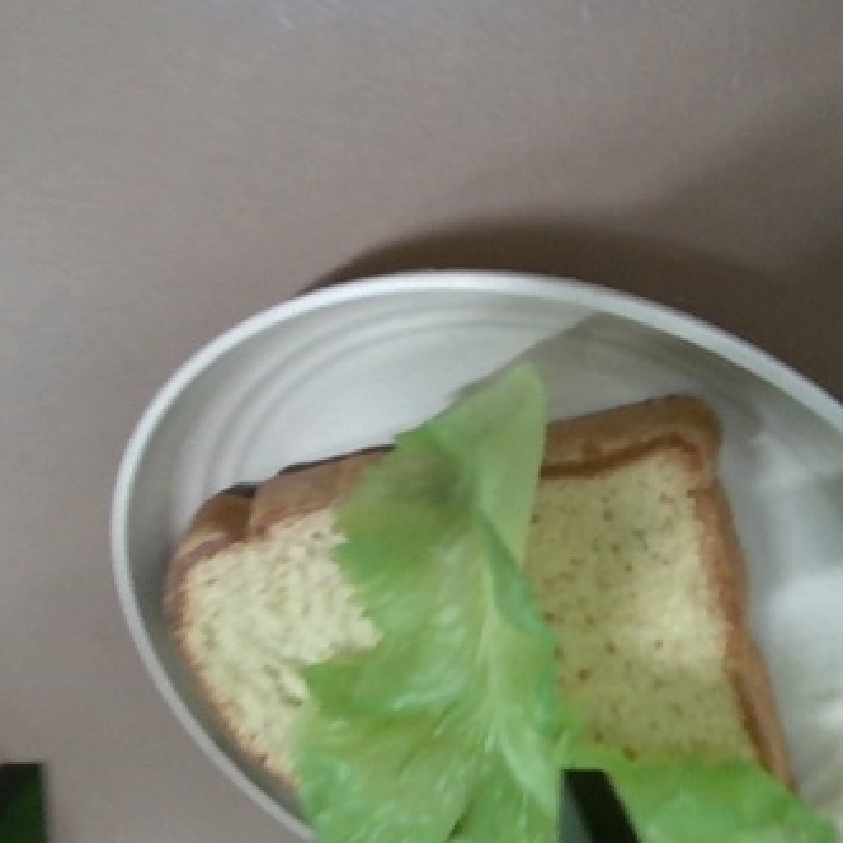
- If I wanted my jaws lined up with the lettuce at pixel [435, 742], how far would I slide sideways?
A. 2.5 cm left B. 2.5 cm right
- B. 2.5 cm right
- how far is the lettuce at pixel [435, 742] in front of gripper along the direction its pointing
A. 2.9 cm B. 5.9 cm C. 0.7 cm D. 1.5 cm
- B. 5.9 cm
